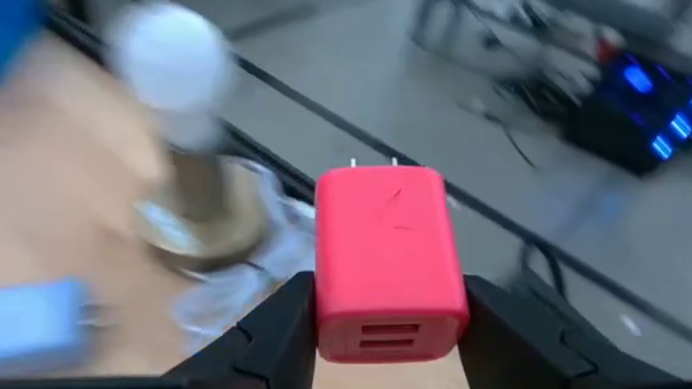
the red charger width estimate	0.029 m.
the red charger major axis length	0.045 m.
the red charger camera range	0.083 m.
